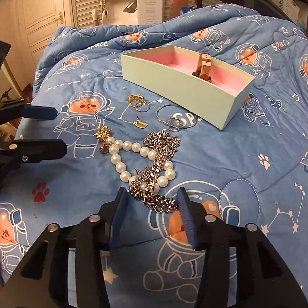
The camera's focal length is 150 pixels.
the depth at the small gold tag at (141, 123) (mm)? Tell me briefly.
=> Around 167 mm.
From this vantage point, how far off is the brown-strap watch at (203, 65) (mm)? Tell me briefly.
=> Around 209 mm.
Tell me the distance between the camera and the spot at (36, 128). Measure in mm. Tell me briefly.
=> It's about 150 mm away.
